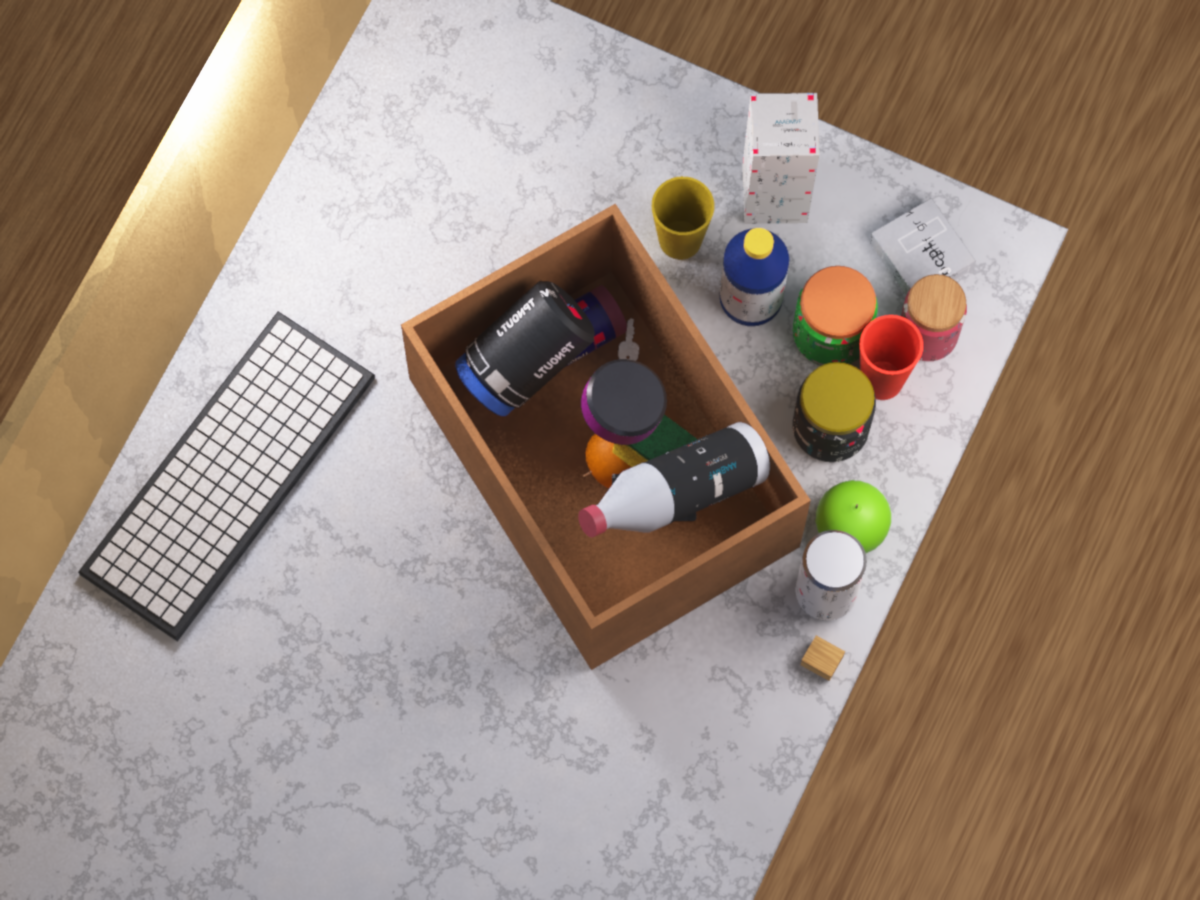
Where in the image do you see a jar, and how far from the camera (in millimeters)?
[834, 412], 3375 millimeters

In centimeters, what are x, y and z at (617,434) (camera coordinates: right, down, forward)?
(1.8, -1.6, 332.0)

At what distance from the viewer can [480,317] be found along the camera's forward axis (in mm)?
3420

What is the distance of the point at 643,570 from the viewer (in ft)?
11.232

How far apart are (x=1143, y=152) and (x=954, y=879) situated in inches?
42.35

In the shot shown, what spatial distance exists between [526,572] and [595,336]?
10.38 inches

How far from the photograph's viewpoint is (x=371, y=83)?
3.599m

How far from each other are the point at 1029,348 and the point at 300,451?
4.484ft

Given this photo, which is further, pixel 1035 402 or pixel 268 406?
pixel 1035 402

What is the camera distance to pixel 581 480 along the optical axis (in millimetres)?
3454

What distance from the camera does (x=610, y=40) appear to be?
3617 mm

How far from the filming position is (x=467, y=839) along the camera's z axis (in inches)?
131.36

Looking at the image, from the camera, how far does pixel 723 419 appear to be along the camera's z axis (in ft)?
11.165

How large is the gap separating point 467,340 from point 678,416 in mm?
241

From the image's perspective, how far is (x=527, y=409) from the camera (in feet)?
11.413

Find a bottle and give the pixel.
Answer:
[681, 482]

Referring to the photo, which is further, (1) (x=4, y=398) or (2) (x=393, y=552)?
(1) (x=4, y=398)

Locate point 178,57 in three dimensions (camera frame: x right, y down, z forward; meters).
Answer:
(-0.599, -0.558, 4.585)
